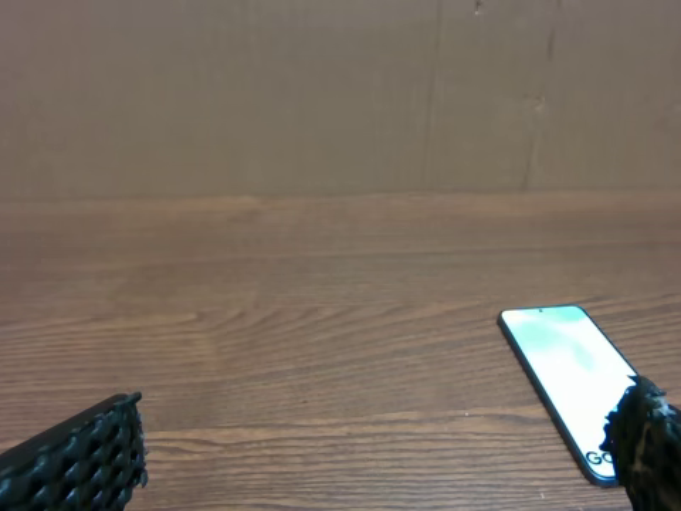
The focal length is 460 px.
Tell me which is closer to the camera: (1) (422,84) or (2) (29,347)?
(2) (29,347)

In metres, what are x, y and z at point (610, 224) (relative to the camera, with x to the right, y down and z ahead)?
(0.326, -0.037, 0.538)

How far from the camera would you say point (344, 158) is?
60.3 cm

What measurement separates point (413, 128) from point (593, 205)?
0.26 m

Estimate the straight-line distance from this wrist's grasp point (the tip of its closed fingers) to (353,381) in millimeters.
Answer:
239

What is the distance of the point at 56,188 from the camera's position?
0.60 m

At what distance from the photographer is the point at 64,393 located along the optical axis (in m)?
0.32

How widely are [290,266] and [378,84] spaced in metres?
0.26

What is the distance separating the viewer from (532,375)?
0.32m

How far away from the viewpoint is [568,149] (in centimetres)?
60.9

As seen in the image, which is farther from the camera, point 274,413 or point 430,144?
point 430,144

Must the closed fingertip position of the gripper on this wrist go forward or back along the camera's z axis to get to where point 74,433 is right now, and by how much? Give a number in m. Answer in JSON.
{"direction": "back", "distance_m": 0.019}

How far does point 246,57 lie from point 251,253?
0.775ft

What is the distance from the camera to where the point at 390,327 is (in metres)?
0.38

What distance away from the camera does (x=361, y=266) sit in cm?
46.2

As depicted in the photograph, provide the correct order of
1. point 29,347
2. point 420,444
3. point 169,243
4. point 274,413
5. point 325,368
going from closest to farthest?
1. point 420,444
2. point 274,413
3. point 325,368
4. point 29,347
5. point 169,243

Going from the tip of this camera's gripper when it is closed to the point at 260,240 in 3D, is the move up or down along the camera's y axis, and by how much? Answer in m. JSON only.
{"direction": "up", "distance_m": 0.050}

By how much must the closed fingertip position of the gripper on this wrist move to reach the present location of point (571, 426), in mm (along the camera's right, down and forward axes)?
(141, 74, 185)

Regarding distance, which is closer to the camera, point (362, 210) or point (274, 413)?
point (274, 413)

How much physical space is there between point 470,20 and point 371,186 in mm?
233

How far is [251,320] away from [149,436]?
0.12 m

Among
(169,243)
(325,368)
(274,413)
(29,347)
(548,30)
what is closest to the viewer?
(274,413)

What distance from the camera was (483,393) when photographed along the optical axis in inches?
12.38

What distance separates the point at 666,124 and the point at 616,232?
20.5 centimetres

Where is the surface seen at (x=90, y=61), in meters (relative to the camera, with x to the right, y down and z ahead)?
(-0.286, -0.221, 0.539)

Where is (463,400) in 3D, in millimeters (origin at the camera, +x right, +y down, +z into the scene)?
(84, 99, 310)

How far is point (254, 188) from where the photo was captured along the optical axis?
2.021 feet
